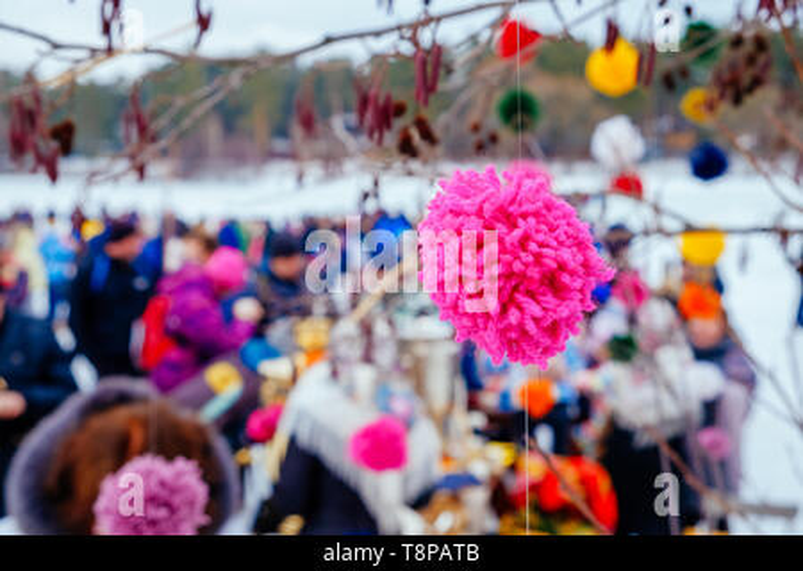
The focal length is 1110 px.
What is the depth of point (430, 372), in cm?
228.7
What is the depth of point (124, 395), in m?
1.583
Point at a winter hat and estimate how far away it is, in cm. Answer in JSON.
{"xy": [66, 423], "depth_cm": 150.3}
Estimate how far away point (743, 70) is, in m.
1.453
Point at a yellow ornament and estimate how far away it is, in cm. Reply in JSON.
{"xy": [612, 68], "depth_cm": 152.8}
